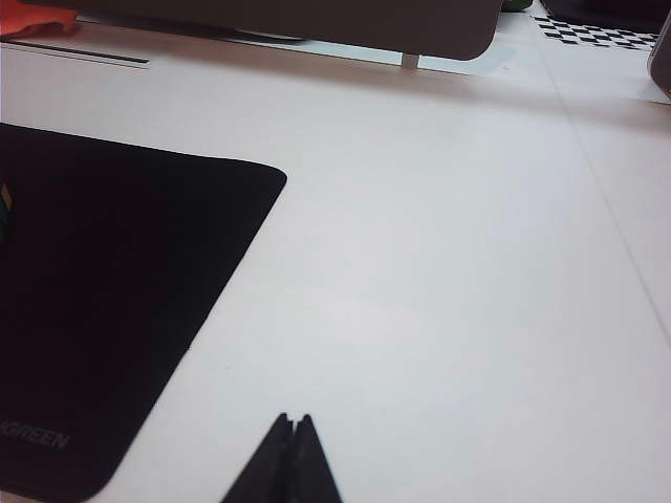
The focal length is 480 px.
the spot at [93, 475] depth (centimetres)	19.5
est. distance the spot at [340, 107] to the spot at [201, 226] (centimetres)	26.7
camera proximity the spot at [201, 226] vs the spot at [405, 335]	spot at [405, 335]
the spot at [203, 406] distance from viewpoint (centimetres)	22.8
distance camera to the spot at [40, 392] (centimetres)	22.3
